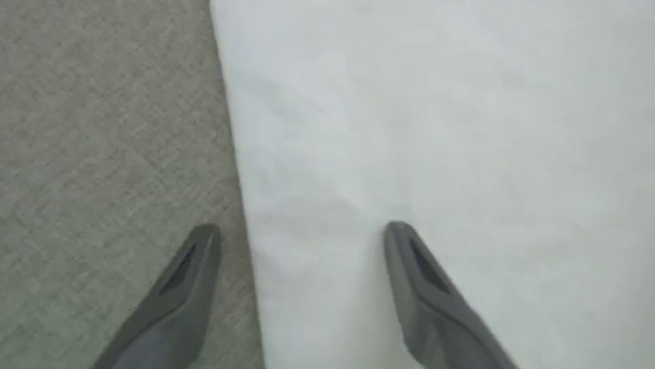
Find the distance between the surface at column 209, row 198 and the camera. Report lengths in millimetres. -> 98
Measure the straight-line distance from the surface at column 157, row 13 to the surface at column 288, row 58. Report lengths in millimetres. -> 33
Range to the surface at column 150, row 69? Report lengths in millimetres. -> 97
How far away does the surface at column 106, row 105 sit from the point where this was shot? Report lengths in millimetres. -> 92
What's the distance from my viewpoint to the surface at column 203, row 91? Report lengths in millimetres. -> 102
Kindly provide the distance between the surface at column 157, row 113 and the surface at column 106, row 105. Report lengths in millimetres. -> 11
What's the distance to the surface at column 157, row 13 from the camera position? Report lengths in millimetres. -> 101
